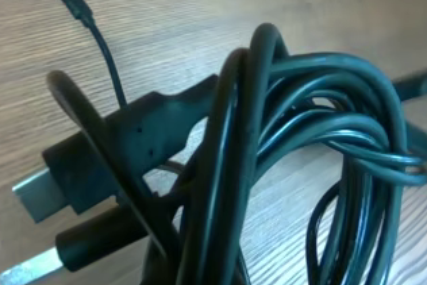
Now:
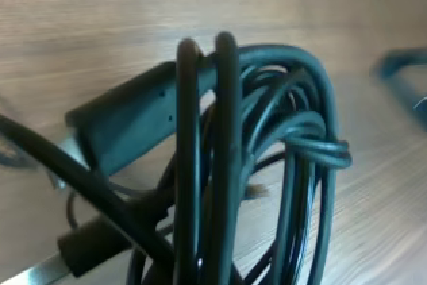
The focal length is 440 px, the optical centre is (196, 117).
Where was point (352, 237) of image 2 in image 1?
hidden
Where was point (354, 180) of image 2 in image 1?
hidden
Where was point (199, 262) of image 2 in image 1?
on the gripper
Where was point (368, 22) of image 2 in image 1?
out of view
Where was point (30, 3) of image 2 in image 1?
out of view
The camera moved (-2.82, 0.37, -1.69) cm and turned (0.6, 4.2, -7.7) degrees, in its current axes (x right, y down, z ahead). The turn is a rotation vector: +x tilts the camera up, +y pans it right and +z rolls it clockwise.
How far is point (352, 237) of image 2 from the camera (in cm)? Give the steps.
Match in image 1: hidden, so can't triangulate
Estimated depth ≈ 46.2 cm
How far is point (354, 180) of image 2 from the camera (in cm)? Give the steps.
Match in image 1: hidden, so can't triangulate
Estimated depth ≈ 47.4 cm
